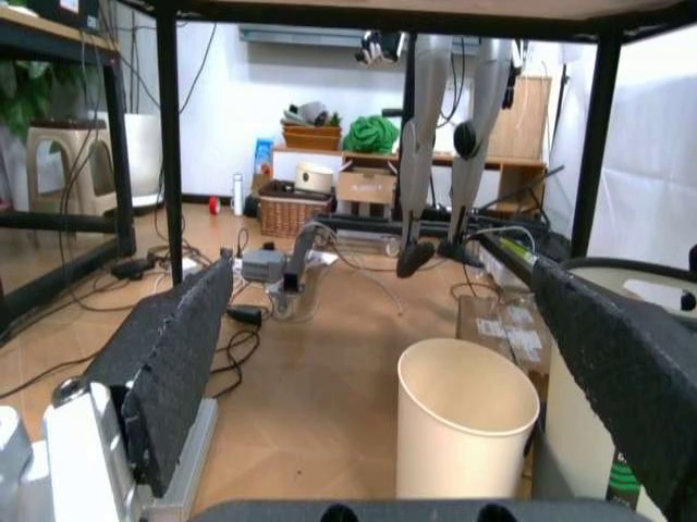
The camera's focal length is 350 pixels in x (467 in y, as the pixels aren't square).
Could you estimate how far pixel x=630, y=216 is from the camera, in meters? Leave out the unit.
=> 1.556
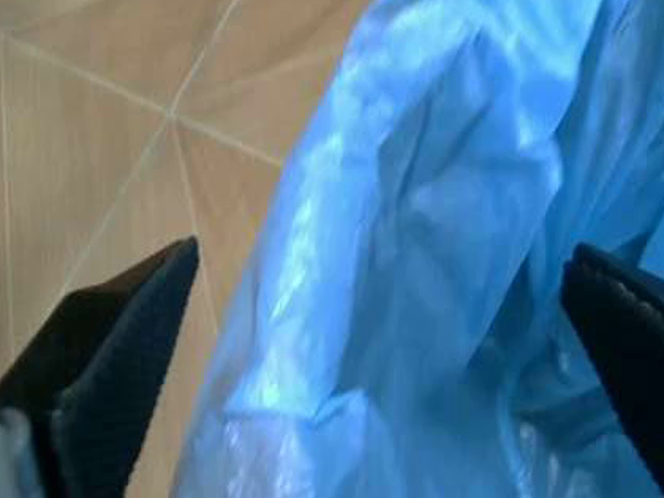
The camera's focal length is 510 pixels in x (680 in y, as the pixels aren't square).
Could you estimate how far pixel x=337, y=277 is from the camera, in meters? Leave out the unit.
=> 0.105
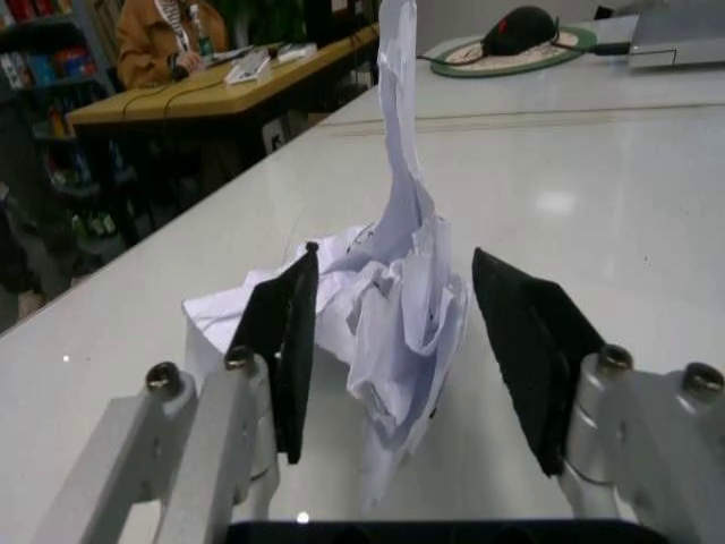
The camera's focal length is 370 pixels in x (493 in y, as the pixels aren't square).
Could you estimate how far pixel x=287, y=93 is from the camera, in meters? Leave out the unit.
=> 0.995
